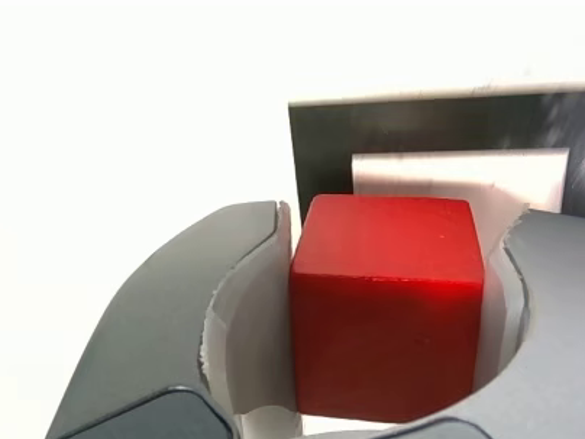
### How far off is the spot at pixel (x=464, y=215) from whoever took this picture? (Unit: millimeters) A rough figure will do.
134 mm

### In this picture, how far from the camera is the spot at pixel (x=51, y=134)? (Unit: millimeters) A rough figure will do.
194 mm

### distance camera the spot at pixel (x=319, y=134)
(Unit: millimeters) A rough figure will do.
174 mm

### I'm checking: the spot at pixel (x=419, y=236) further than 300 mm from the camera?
no

